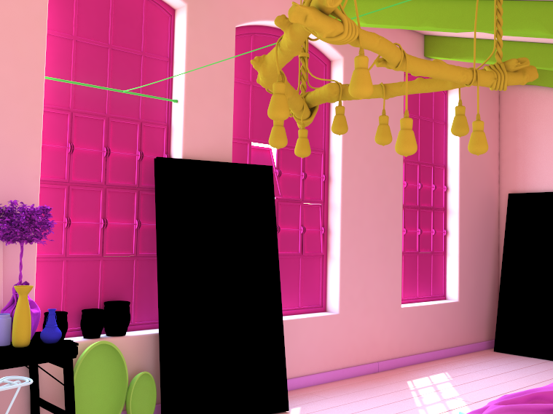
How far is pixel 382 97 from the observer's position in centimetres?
375

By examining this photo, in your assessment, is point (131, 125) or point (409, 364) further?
point (409, 364)

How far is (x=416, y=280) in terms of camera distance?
27.2 feet

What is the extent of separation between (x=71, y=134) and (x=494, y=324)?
21.4 feet

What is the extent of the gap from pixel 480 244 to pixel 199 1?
5.26 meters

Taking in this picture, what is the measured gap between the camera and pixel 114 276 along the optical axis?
5511 mm

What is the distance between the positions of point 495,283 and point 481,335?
81 centimetres

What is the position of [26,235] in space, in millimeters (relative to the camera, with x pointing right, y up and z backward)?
(-1645, -186, -4347)

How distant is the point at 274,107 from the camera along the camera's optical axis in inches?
113

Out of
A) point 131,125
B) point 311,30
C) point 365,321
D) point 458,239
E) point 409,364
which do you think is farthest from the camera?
point 458,239

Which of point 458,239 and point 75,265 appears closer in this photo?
point 75,265

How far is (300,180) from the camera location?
6942 millimetres

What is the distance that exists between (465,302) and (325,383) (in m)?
2.80

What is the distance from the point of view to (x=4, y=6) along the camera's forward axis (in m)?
4.73

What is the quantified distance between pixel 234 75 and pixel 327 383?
3.31 metres

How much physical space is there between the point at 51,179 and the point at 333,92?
251 cm

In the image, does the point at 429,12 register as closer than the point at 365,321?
Yes

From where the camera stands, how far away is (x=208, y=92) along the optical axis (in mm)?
5896

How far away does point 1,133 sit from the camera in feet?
15.4

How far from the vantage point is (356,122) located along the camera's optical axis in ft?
23.7

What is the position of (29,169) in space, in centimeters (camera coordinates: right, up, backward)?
(-181, 28, -484)

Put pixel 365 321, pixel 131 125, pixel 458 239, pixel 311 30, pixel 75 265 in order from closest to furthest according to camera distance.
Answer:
pixel 311 30 < pixel 75 265 < pixel 131 125 < pixel 365 321 < pixel 458 239

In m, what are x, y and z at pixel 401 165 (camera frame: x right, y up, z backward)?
(1.52, 0.50, -7.76)
